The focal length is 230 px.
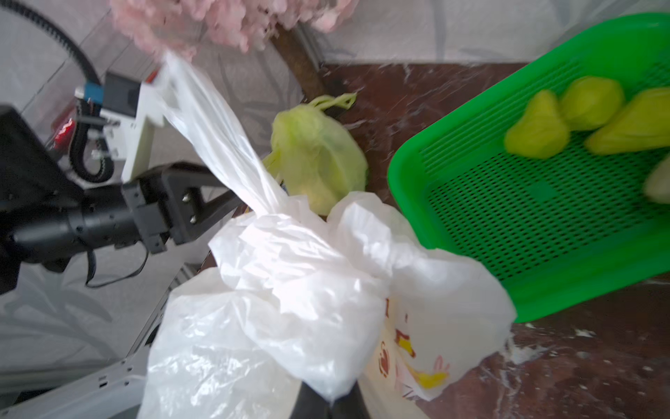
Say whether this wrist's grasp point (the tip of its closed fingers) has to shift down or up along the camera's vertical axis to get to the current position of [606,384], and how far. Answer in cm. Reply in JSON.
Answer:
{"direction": "down", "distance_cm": 13.0}

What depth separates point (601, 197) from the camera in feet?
1.04

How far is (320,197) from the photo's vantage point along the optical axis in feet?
1.44

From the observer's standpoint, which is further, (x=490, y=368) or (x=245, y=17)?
(x=245, y=17)

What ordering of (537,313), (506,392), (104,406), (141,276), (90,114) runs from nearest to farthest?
(90,114) < (537,313) < (506,392) < (104,406) < (141,276)

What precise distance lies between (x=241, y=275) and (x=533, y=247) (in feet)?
1.33

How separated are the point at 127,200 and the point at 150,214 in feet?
0.07

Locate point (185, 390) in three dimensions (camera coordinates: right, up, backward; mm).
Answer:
(-61, -72, -100)

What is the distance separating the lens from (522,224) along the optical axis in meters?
0.35

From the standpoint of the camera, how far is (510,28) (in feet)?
1.44

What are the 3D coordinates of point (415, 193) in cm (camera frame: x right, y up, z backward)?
(15.5, 2.8, -41.2)

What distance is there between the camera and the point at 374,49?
0.64 meters

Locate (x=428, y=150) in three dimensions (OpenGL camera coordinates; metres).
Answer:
(0.168, 0.093, -0.389)

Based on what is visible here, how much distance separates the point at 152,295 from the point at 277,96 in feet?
2.15

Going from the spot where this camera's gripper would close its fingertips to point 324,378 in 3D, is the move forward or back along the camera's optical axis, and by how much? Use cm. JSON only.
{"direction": "back", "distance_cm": 2.7}

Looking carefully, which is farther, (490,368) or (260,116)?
(260,116)

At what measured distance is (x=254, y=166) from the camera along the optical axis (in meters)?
0.13

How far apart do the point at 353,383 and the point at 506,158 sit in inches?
17.96

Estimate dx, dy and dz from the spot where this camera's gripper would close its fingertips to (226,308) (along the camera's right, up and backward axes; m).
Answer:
(-0.044, 0.011, -0.006)

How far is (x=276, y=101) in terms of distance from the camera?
73.4 cm

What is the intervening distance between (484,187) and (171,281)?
0.81 meters

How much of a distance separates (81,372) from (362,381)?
2.849 feet

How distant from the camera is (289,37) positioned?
0.48 m

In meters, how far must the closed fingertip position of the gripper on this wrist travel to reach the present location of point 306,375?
0.03

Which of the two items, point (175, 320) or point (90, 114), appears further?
point (90, 114)

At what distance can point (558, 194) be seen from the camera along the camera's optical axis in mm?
341

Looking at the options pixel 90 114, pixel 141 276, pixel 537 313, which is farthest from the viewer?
pixel 141 276
